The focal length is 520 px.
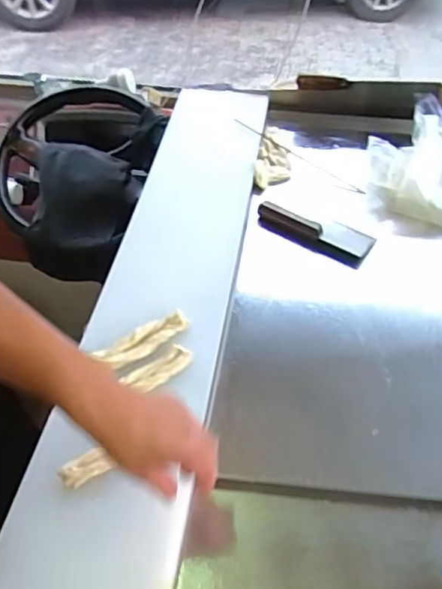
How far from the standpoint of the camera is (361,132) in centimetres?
110.5

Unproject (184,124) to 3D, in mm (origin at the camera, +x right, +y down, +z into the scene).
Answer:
(-69, -335, 1083)

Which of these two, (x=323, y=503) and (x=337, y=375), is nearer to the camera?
(x=323, y=503)

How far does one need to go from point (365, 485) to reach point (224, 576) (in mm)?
178

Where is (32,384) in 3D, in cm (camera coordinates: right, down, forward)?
(-14.9, 7.3, 42.4)

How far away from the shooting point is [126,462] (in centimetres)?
44.4

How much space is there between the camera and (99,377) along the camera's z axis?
42.6 cm

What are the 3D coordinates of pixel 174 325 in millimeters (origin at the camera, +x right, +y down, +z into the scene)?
(-60, 43, 694)

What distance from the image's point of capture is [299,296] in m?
0.964

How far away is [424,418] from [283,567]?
0.245 metres

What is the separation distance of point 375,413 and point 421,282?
354 millimetres

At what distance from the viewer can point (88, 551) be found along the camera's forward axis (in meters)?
0.496

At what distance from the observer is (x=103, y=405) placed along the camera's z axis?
0.429 metres

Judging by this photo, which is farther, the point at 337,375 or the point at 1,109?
the point at 1,109

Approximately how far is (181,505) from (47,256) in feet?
2.263

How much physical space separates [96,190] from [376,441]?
749 millimetres

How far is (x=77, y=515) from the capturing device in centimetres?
52.8

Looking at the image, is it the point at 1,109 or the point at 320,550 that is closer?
the point at 320,550

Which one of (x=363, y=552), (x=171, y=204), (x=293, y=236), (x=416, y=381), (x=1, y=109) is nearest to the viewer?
(x=363, y=552)

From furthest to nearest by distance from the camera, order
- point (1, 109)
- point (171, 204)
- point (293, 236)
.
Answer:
point (1, 109)
point (171, 204)
point (293, 236)

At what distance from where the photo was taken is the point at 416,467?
55.4 centimetres

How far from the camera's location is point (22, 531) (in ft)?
1.691

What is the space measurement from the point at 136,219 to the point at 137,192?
72 millimetres
